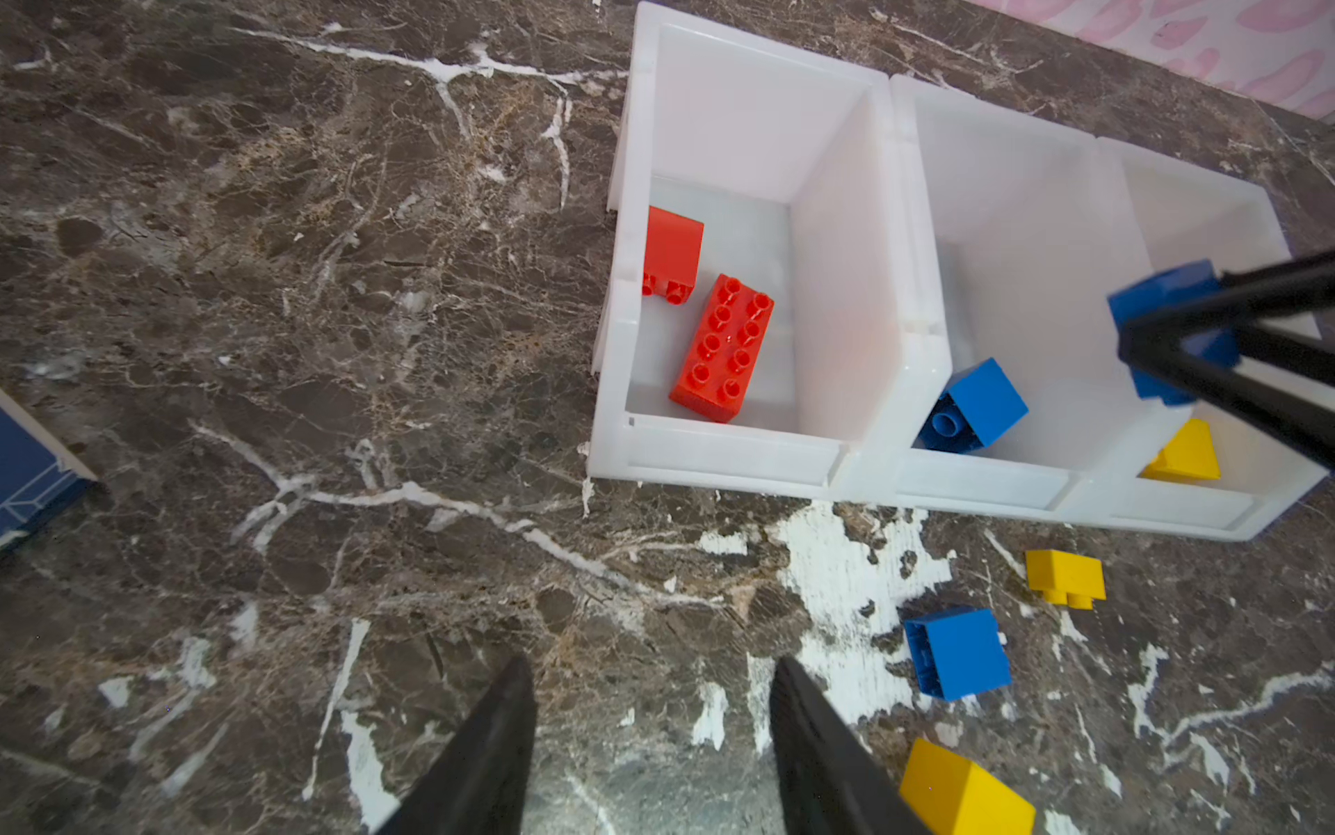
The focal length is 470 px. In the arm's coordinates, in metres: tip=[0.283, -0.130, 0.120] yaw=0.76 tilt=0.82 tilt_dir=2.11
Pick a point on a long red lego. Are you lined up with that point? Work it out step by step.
Long red lego: pixel (711, 387)
Going straight down, the gripper lands at: (584, 635)
Offset right in the picture: about 0.053 m
Offset up in the picture: about 0.101 m
Picture right, in the arm's axes = (cos(yaw), sin(yaw)) = (cos(0.76), sin(0.76)) = (0.725, 0.689)
Picture up, in the arm's axes = (-sin(yaw), cos(yaw)) = (-0.689, 0.725)
Move = offset right * picture right + offset up * picture up = 0.053 * (0.725, 0.689) + 0.101 * (-0.689, 0.725) = (-0.031, 0.110) m
Target = tip + move = (0.283, -0.130) + (-0.031, 0.110) = (0.252, -0.020) m
Length of the move = sqrt((-0.031)^2 + 0.110^2) = 0.114 m
Lined up (within 0.02 m)? 0.114 >= 0.02, so no
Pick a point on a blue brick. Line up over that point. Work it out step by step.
Blue brick: pixel (961, 662)
Going straight down, the gripper lands at: (584, 635)
Offset right in the picture: about 0.172 m
Offset up in the picture: about -0.015 m
Picture right, in the arm's axes = (cos(yaw), sin(yaw)) = (cos(0.76), sin(0.76)) = (0.725, 0.689)
Picture up, in the arm's axes = (-sin(yaw), cos(yaw)) = (-0.689, 0.725)
Move = offset right * picture right + offset up * picture up = 0.172 * (0.725, 0.689) + (-0.015) * (-0.689, 0.725) = (0.135, 0.108) m
Target = tip + move = (0.283, -0.130) + (0.135, 0.108) = (0.418, -0.022) m
Length of the move = sqrt(0.135^2 + 0.108^2) = 0.173 m
Lined up already (within 0.02 m)? 0.173 >= 0.02, so no
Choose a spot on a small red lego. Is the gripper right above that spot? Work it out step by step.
Small red lego: pixel (674, 233)
Going straight down, the gripper lands at: (584, 635)
Offset right in the picture: about 0.037 m
Offset up in the picture: about 0.180 m
Picture right, in the arm's axes = (cos(yaw), sin(yaw)) = (cos(0.76), sin(0.76)) = (0.725, 0.689)
Picture up, in the arm's axes = (-sin(yaw), cos(yaw)) = (-0.689, 0.725)
Move = offset right * picture right + offset up * picture up = 0.037 * (0.725, 0.689) + 0.180 * (-0.689, 0.725) = (-0.097, 0.156) m
Target = tip + move = (0.283, -0.130) + (-0.097, 0.156) = (0.186, 0.026) m
Length of the move = sqrt((-0.097)^2 + 0.156^2) = 0.184 m
Lined up (within 0.02 m)? 0.184 >= 0.02, so no
